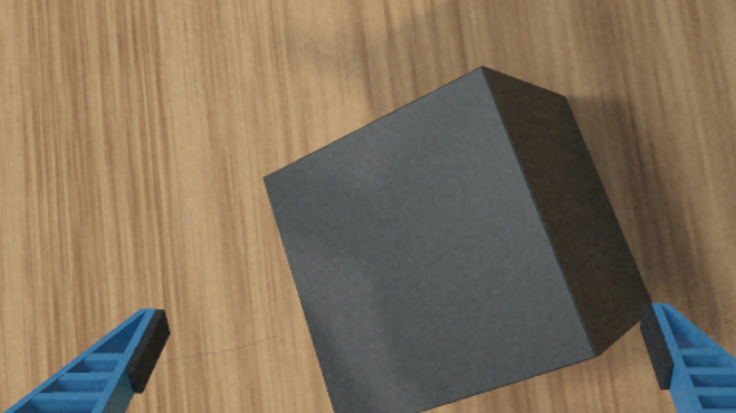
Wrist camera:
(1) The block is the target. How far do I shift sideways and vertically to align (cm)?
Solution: Right by 1.0 cm, up by 0.5 cm.
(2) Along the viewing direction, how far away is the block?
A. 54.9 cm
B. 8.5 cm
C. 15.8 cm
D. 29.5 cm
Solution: C
